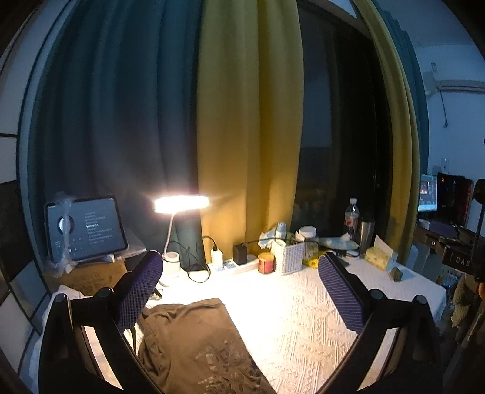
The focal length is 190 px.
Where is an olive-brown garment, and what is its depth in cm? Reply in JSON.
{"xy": [197, 342], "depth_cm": 30.6}
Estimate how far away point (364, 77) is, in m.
0.77
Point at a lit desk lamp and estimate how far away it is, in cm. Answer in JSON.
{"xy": [181, 205], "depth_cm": 44.4}
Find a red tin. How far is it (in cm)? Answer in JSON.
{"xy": [266, 263], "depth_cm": 61.1}
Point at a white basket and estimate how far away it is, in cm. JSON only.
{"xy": [288, 258], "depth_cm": 59.7}
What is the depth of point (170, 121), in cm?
46.0
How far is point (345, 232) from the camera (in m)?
0.76
